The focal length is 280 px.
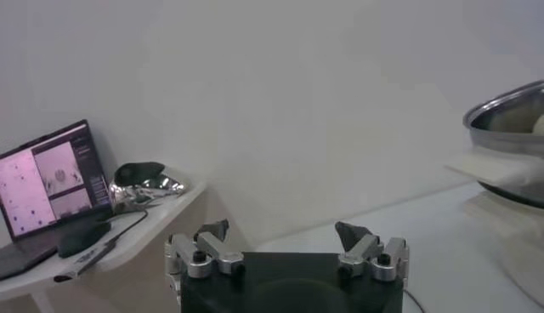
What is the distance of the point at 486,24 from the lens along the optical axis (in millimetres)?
571

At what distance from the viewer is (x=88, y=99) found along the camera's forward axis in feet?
2.401

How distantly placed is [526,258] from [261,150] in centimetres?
51.4

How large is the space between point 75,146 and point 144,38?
0.345 metres

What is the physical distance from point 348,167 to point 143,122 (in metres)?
0.535

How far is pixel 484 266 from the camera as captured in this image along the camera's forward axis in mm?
406

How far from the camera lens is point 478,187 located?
603 mm

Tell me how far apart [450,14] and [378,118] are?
254 millimetres

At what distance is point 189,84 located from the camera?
68.5 cm

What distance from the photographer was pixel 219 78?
2.203ft

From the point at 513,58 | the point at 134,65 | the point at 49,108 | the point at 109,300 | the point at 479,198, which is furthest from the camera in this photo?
the point at 109,300

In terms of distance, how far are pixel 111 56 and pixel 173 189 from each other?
14.59 inches

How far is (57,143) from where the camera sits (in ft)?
2.462

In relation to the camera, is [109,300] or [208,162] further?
[109,300]

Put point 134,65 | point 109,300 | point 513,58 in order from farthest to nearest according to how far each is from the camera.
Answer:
point 109,300, point 134,65, point 513,58

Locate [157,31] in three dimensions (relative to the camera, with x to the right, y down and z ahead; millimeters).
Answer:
(-278, -304, 668)

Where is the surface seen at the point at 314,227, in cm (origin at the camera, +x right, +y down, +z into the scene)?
(10.4, 17.8, 71.5)

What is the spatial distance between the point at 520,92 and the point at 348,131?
320 millimetres

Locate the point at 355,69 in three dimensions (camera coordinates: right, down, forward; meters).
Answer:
(0.184, -0.198, 0.625)

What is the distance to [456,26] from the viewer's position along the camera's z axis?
58.0 cm

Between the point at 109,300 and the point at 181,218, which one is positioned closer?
the point at 181,218

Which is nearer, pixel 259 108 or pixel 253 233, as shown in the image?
pixel 259 108

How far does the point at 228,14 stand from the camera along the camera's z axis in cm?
63.7
